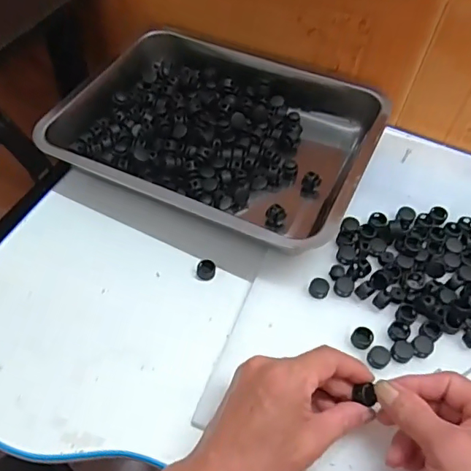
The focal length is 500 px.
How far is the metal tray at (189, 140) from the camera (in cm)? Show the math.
Edges: (43, 117), (337, 232)
Real size ≈ 33.2 cm
Apparent size = √((337 − 43)² + (232 − 117)²) = 316 px
Depth = focal length × real size / apparent size = 500 × 33.2 / 316 = 52.5 cm
